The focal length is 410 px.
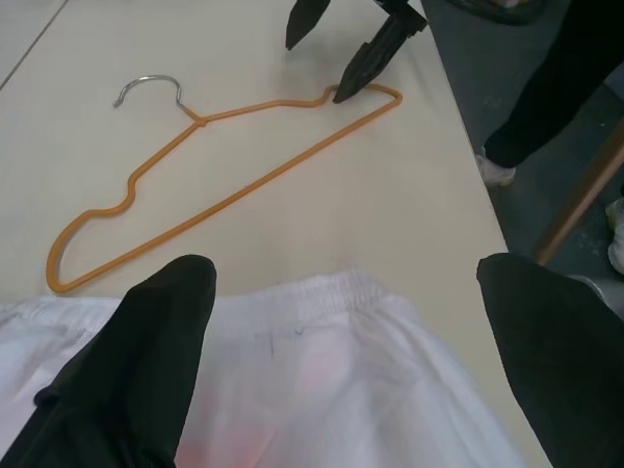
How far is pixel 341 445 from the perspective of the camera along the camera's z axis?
156mm

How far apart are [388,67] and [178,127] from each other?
17.3 cm

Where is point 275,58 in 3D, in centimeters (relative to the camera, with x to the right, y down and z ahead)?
(-3.1, -14.8, 34.9)

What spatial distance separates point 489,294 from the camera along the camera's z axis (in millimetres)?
98

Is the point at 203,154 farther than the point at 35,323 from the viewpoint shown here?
Yes

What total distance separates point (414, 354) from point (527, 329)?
10.7cm

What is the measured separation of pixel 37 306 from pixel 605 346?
0.781 ft

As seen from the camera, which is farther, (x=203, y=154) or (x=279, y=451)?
(x=203, y=154)

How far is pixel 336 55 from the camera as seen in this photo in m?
0.35

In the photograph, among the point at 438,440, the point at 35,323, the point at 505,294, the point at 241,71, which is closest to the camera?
the point at 505,294

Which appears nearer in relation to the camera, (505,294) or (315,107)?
(505,294)

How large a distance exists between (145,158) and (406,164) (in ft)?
0.57

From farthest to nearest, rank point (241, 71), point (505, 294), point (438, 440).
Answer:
1. point (241, 71)
2. point (438, 440)
3. point (505, 294)

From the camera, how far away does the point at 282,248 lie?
22.6 cm

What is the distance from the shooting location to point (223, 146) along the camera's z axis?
28.3 centimetres

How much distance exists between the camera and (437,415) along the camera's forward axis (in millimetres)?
162

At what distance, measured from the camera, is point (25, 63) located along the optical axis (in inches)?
14.65

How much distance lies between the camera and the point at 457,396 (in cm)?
16.8

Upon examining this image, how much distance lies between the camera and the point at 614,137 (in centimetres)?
64.5

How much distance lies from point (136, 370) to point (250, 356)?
12.5 cm

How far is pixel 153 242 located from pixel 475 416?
185 mm

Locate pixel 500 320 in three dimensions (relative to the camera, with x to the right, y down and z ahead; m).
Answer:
(0.042, 0.020, 0.091)

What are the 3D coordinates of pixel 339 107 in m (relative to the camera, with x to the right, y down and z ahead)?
(0.020, -0.093, 0.305)
